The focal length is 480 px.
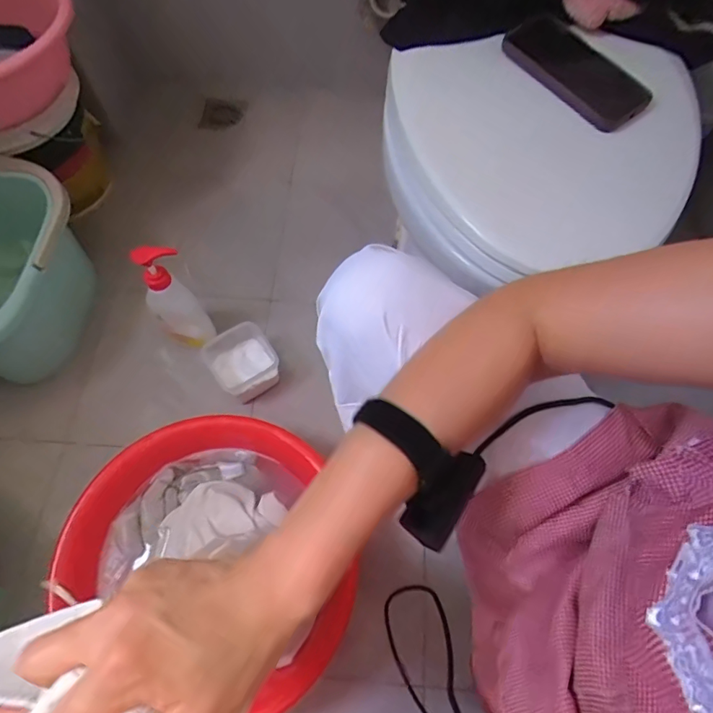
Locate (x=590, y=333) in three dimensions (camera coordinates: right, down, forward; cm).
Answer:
(13.2, -1.3, 27.0)

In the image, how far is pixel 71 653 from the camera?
0.786ft

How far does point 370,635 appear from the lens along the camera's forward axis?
68.7cm

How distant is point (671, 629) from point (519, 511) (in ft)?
0.628

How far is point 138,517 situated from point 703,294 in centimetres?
70.5

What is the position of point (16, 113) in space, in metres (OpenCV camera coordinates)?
(-0.546, -0.390, 0.767)

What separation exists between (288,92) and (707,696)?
1.247m

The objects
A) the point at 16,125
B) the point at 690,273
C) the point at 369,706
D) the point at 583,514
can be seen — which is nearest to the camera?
the point at 690,273

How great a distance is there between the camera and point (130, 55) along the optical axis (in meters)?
1.134

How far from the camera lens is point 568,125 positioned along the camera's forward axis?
561mm

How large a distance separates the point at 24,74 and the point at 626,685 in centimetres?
103.5

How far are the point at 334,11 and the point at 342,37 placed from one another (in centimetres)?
6.6

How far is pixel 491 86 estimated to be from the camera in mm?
613

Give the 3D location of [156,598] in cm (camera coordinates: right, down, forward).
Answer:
(-10.5, 12.7, 25.1)

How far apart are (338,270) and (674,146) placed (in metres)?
0.488

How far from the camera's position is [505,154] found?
28.95 inches

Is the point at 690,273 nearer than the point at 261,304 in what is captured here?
Yes

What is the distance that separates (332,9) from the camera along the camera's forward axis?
1082mm

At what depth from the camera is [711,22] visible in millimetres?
538

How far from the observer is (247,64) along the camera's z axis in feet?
3.723

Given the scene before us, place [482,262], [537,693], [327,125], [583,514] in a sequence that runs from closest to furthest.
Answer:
[537,693] → [583,514] → [482,262] → [327,125]

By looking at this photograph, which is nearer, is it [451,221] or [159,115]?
[451,221]

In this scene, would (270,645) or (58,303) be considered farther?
(58,303)
